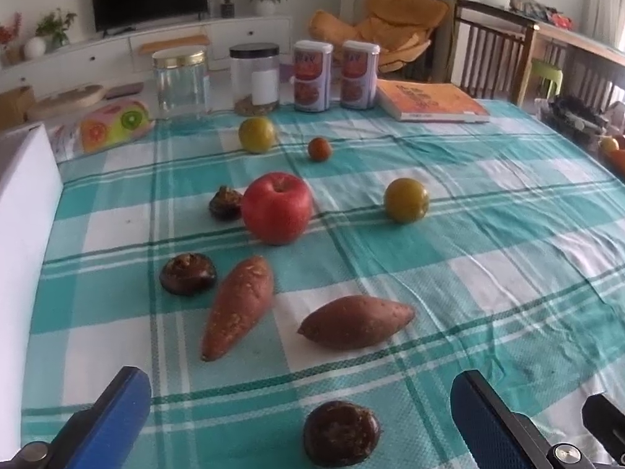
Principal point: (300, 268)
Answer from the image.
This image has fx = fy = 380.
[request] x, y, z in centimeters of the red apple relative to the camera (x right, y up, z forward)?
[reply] (-1.8, 5.2, 33.3)
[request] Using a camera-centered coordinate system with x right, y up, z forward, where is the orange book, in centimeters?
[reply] (19.8, 29.4, 62.7)
